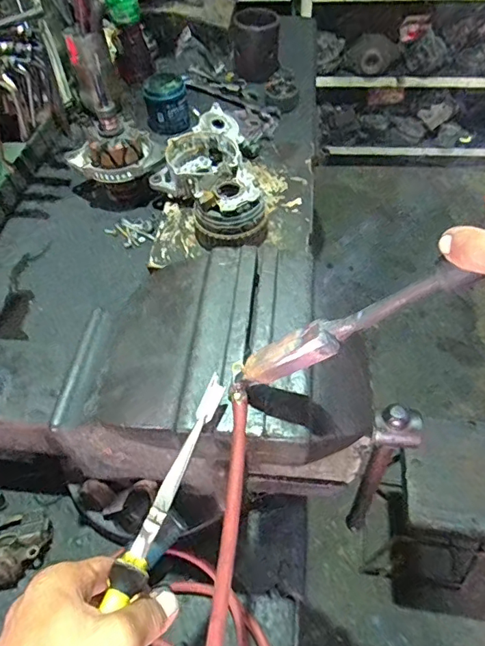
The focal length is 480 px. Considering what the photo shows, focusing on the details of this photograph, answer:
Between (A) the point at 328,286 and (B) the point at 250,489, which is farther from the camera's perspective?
(A) the point at 328,286

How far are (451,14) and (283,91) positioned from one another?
52.44 inches

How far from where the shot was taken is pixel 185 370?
1.306 feet

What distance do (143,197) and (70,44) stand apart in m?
0.407

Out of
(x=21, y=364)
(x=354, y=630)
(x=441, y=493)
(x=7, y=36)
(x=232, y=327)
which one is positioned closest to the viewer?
(x=232, y=327)

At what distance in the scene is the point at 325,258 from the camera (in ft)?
7.119

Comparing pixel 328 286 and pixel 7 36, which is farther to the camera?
pixel 328 286

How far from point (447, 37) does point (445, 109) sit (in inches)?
13.73

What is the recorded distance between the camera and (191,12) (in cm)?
129.4

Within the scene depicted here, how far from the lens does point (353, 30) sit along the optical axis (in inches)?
78.06

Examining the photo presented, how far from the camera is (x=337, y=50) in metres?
2.052

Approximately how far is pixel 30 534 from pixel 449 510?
0.742 m

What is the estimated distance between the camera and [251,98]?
118.0 centimetres

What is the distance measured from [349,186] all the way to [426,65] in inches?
23.90

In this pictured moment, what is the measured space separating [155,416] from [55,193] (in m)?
0.778

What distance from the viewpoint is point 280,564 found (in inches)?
21.63

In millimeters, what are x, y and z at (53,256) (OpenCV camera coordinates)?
(-348, -122, 876)

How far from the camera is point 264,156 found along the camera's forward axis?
99.9 cm

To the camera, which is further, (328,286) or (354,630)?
(328,286)

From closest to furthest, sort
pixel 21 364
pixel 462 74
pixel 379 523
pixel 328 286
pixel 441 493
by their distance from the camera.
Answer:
pixel 21 364 → pixel 441 493 → pixel 379 523 → pixel 328 286 → pixel 462 74

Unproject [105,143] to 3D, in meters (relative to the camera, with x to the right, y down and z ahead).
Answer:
(-0.245, -0.321, 0.848)

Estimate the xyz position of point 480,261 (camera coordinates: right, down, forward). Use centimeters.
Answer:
(11.0, -2.9, 22.5)

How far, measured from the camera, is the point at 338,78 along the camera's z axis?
215.1 centimetres
